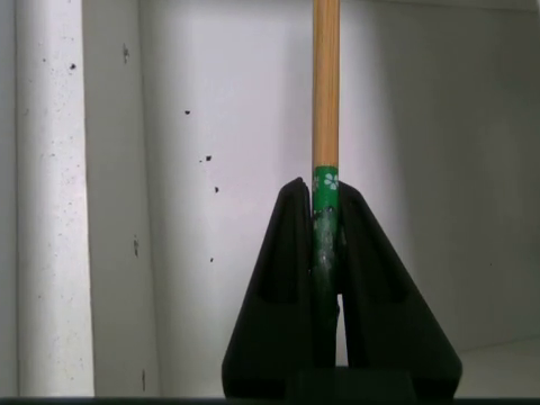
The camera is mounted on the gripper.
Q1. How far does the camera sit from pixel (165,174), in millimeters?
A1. 244

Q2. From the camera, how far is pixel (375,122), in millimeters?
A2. 271

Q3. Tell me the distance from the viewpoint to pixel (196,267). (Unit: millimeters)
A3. 237

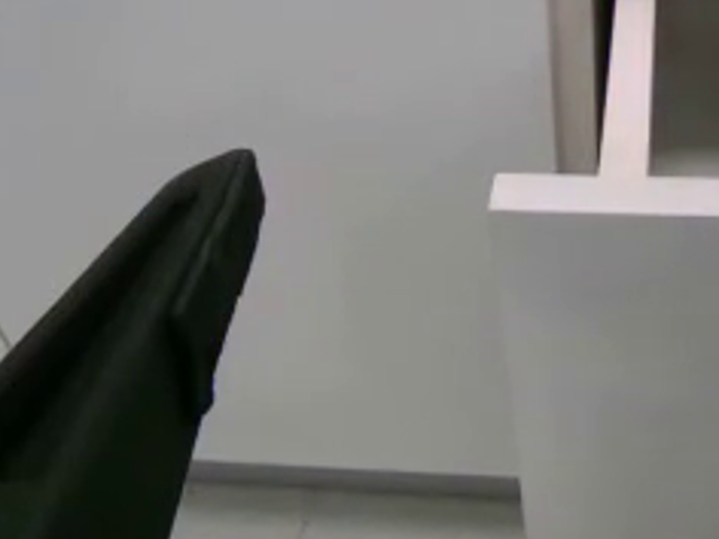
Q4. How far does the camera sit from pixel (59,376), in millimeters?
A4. 100

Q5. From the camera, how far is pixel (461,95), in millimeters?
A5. 512

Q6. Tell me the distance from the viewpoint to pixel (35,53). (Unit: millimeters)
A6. 563

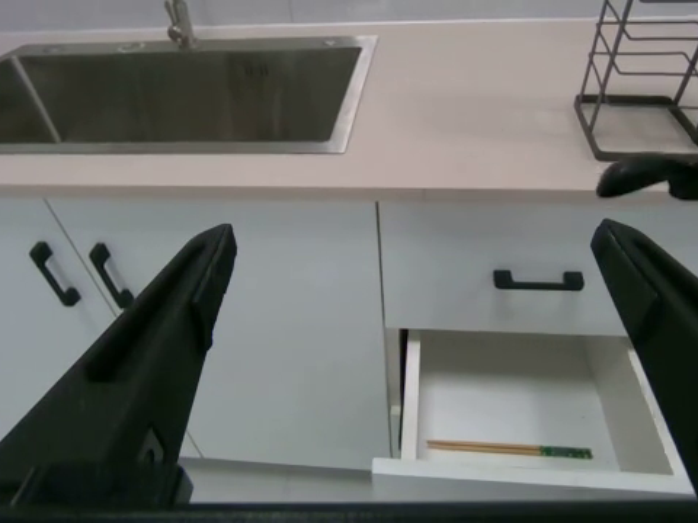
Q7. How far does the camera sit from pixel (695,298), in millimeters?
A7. 92

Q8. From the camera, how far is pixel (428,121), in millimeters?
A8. 603

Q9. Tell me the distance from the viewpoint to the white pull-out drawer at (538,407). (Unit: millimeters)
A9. 734

